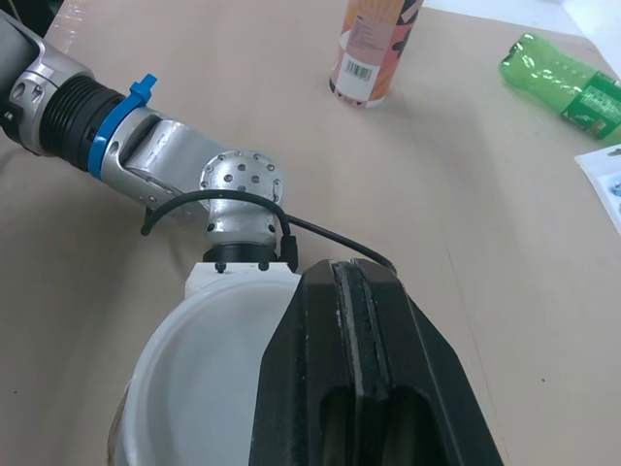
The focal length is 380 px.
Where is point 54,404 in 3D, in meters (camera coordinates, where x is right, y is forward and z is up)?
(-0.150, 0.222, -0.100)

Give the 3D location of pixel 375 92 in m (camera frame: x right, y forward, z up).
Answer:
(0.067, 0.406, 0.149)

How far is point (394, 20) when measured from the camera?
1.117ft

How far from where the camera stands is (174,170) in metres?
0.23

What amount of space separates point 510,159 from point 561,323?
0.19 m

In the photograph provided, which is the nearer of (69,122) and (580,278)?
(69,122)

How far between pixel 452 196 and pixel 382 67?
14.6cm

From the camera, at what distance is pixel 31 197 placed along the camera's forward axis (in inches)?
11.46

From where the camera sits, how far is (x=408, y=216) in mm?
349

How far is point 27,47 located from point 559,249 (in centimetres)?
44.5

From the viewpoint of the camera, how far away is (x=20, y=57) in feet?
0.72

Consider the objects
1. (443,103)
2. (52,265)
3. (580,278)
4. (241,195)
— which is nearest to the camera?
(241,195)

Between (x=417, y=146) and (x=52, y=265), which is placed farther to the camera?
(x=417, y=146)

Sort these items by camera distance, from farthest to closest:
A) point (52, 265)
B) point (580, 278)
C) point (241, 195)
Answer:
point (580, 278)
point (52, 265)
point (241, 195)

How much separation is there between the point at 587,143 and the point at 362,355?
0.54 meters

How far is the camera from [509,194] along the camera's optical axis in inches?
15.43

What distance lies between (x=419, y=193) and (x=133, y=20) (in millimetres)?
375

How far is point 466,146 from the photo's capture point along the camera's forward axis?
41.9cm

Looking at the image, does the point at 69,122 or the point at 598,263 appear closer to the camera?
the point at 69,122

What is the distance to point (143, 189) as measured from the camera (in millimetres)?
236

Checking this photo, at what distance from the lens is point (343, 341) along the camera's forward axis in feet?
0.21

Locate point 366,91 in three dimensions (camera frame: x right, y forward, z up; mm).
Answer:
(57, 402, 149)

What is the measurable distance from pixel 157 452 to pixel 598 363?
0.35 metres
